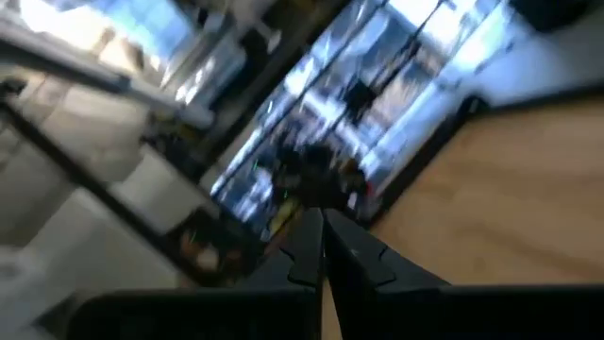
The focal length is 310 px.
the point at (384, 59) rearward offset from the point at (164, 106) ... 2ft
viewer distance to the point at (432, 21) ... 11ft
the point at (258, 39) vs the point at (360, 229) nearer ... The point at (360, 229)
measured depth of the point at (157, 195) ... 10ft
